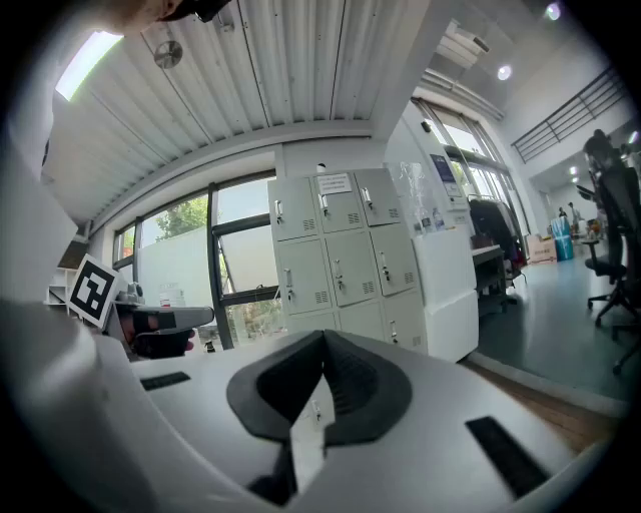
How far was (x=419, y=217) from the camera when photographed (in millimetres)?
1006

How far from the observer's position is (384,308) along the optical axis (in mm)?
889

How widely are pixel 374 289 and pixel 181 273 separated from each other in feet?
7.603

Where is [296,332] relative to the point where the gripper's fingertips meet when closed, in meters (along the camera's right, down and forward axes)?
(-0.147, 0.400, 0.739)

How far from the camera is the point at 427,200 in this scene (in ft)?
3.439

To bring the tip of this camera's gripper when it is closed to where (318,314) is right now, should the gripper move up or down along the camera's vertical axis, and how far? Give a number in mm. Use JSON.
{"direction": "down", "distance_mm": 290}

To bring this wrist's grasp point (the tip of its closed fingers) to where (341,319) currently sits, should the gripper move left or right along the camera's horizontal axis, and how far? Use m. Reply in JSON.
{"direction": "right", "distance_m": 0.117}

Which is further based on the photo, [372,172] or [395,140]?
[395,140]

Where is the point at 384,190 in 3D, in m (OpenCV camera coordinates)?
(0.441, -0.472, 0.996)

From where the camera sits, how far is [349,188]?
3.232 ft

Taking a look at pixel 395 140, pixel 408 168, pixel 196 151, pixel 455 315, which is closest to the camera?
pixel 455 315

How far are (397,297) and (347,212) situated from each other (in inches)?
25.02

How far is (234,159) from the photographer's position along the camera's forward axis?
4.781 feet

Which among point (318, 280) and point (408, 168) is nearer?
point (318, 280)

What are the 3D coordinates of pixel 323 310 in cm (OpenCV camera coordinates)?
(0.1, 31.9, 87.1)

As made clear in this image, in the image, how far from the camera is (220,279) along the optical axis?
1621 millimetres

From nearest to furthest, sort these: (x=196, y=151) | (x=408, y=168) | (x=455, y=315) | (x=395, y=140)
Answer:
(x=455, y=315)
(x=408, y=168)
(x=196, y=151)
(x=395, y=140)

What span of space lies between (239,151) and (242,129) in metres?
0.272

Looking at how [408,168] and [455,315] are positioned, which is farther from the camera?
[408,168]

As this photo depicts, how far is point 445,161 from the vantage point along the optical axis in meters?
1.614

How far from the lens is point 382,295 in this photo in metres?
0.898

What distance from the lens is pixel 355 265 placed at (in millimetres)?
914

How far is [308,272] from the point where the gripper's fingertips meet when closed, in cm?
79.7

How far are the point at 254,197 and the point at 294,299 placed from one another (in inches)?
59.67

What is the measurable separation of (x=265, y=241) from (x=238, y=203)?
65.2 centimetres

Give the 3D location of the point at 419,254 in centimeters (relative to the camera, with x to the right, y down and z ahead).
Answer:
(66.6, -1.1, 94.6)

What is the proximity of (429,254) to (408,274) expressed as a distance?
0.200 meters
